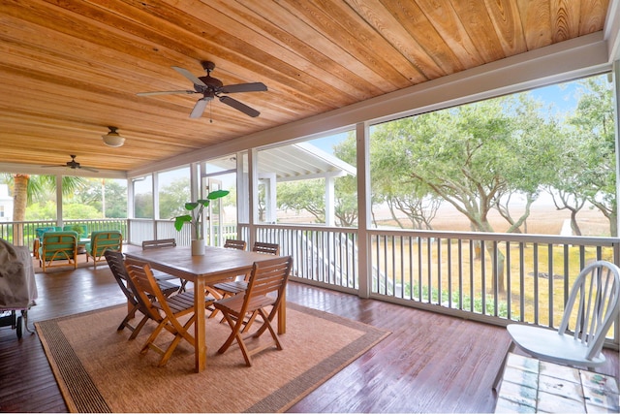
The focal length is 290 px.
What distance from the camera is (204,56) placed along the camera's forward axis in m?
2.51

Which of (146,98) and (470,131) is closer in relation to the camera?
(146,98)

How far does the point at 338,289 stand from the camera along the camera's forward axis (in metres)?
4.12

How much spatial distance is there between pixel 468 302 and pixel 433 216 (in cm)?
158

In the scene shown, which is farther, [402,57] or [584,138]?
[584,138]

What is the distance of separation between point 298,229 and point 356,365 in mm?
2746

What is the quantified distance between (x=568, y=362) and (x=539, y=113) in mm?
3619

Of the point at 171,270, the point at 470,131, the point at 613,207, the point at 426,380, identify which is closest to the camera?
the point at 426,380

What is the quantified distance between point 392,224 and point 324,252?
162 cm

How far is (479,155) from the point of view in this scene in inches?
178

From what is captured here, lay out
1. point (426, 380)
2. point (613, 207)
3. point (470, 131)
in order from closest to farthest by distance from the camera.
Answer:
1. point (426, 380)
2. point (613, 207)
3. point (470, 131)

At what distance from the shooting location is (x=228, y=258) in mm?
2727

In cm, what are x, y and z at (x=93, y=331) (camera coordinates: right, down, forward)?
(-201, 115, 273)

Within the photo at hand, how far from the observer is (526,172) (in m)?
3.99

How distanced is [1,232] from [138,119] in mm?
6374

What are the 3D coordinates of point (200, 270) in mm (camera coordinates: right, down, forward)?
(-817, 468, 2188)

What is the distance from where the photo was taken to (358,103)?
3795 mm

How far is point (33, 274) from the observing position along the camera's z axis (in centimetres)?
272

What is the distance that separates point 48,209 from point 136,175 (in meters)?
3.87

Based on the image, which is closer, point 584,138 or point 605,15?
point 605,15

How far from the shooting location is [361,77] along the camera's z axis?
3037 mm

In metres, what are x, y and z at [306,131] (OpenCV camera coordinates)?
(-0.05, -1.13, 4.41)

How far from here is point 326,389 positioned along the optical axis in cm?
184
